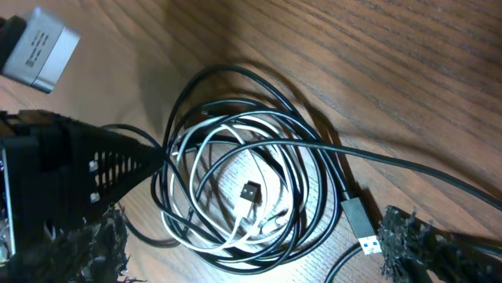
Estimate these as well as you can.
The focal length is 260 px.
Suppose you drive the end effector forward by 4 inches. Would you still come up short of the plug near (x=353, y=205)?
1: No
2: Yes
1: No
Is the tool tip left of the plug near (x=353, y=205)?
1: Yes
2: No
1: Yes
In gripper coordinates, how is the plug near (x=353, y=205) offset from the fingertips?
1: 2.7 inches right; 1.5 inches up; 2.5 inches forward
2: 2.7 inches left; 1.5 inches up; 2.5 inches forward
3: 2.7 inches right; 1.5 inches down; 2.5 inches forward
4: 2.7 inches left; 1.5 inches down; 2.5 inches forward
3: 2.7 inches right; 1.5 inches down; 2.5 inches forward
